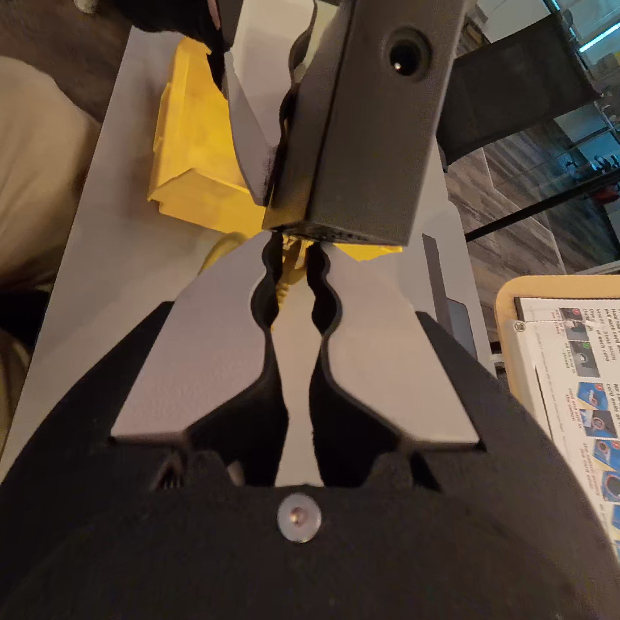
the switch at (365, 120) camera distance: 0.069 meters
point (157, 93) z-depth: 0.400 meters
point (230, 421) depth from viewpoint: 0.069 meters
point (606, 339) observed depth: 0.436 meters
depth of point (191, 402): 0.070 meters
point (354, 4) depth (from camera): 0.064 meters
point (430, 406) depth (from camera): 0.072 meters
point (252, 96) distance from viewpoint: 0.119 meters
